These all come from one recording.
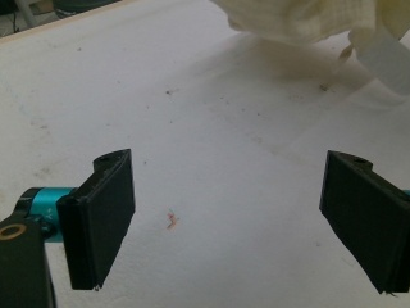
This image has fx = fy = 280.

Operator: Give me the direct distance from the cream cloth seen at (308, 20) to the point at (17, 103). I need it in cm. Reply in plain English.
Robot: I get 27.6 cm.
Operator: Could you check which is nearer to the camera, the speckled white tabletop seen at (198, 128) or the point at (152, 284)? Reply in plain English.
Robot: The point at (152, 284) is in front.
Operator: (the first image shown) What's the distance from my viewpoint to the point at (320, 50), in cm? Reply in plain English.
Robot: Somewhere near 31.4 cm.
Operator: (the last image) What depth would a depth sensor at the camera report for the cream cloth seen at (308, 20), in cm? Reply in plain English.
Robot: About 22.1 cm from the camera.
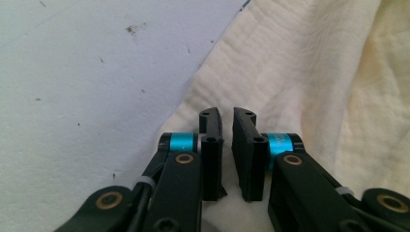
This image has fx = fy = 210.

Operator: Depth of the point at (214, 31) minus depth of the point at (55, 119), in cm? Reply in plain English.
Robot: 3.0 cm.
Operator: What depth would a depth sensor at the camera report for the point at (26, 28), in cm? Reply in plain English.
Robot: Roughly 12.4 cm.
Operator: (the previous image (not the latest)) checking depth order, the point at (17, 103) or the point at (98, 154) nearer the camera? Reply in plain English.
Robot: The point at (98, 154) is closest.
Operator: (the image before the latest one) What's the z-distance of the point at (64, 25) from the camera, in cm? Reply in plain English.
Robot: Depth: 39.5 cm.
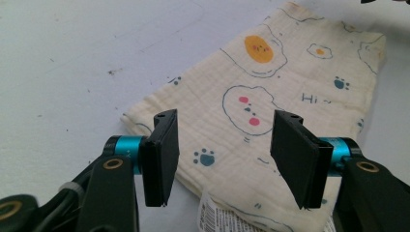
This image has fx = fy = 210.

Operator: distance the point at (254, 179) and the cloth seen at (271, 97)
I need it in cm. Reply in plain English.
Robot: About 8.4 cm.
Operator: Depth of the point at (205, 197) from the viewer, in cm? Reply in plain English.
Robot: The camera is 13.5 cm from the point at (205, 197).
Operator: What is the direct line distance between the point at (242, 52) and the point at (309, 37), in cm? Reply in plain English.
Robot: 10.6 cm or so.
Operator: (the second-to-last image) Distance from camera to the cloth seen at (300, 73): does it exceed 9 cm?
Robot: yes
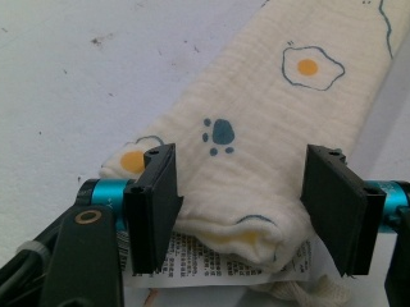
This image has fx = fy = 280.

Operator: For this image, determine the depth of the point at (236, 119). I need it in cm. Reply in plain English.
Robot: Close to 11.4 cm.
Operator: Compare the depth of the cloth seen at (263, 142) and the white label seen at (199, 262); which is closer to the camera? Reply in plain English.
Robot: The closer one is the white label.
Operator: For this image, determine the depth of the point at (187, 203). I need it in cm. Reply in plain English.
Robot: 9.1 cm.
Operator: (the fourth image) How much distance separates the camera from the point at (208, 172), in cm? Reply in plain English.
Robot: Roughly 9.9 cm from the viewpoint.
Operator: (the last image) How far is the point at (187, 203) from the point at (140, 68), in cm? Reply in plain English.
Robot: It comes to 9.4 cm.
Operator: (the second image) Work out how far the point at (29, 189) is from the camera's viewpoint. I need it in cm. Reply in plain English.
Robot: Roughly 9.8 cm.
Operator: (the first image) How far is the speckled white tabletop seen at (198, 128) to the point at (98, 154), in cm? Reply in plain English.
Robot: That's roughly 8.2 cm.
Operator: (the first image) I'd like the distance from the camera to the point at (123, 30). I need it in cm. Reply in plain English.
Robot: Somewhere near 37.3 cm.
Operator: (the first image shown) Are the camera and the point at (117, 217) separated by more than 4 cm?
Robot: yes
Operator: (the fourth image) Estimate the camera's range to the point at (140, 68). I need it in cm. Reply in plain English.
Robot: About 15.4 cm.
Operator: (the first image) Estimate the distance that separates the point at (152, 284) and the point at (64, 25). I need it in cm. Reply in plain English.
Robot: Close to 39.5 cm.
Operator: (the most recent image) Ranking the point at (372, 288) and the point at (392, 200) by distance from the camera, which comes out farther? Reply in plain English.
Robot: The point at (372, 288).
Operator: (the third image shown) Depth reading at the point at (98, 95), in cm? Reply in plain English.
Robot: Roughly 17.5 cm.
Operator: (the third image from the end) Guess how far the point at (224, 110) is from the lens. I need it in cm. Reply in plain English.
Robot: About 10.3 cm from the camera.
